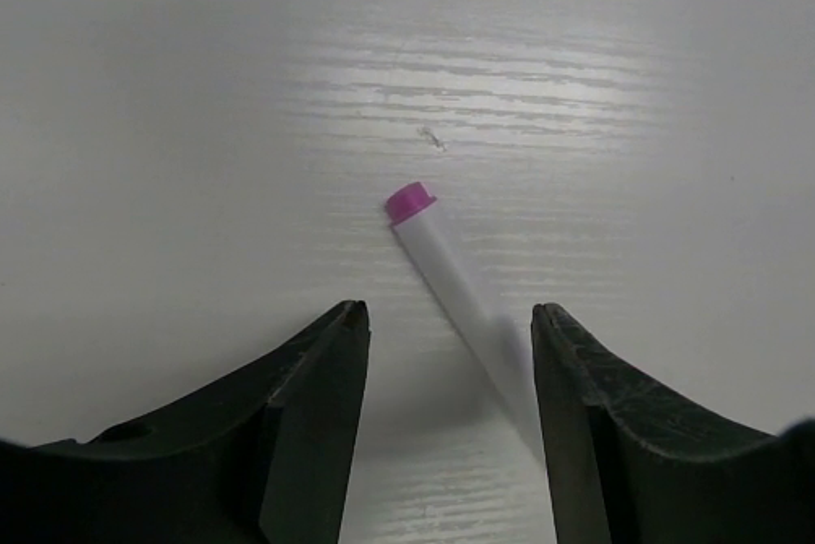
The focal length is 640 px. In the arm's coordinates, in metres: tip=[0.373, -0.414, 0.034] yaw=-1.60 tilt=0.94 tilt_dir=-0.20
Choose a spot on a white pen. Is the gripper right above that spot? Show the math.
White pen: pixel (473, 304)
Where the gripper would land: (437, 309)
Gap right in the picture ≈ 0.010 m
Gap up in the picture ≈ 0.001 m
Picture right, in the arm's axes = (cos(yaw), sin(yaw)) = (cos(-1.60), sin(-1.60)) = (-0.029, -1.000)
Picture up, in the arm's axes = (-sin(yaw), cos(yaw)) = (1.000, -0.029)
Move = gap right × picture right + gap up × picture up = 0.010 × (-0.029, -1.000) + 0.001 × (1.000, -0.029) = (0.001, -0.010) m
Target = tip + move = (0.373, -0.414) + (0.001, -0.010) = (0.374, -0.424) m
Distance to move = √(0.001² + (-0.010)²) = 0.010 m
Lined up (within 0.02 m)? 0.010 < 0.02, so yes
